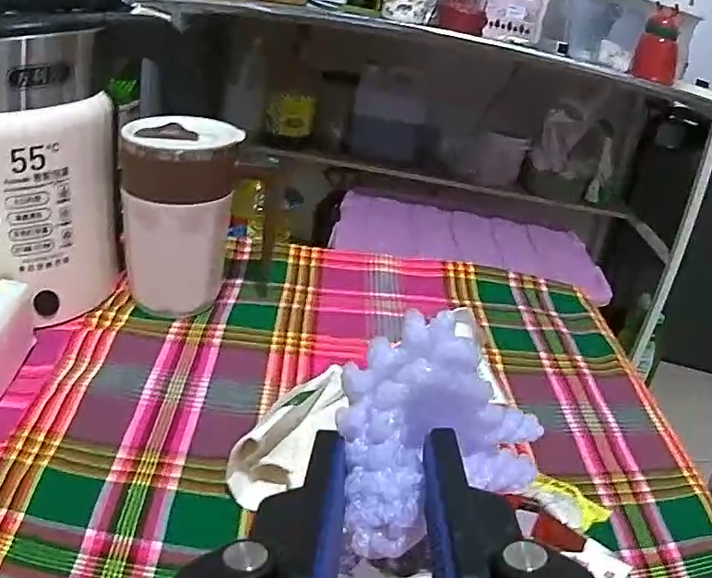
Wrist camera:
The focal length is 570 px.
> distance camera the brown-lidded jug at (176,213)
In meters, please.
0.370
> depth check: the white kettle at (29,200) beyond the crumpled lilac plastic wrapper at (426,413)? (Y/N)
Y.
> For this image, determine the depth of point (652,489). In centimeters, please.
31.1
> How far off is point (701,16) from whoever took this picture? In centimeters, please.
93.8
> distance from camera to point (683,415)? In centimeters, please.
120.2
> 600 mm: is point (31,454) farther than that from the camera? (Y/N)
N.
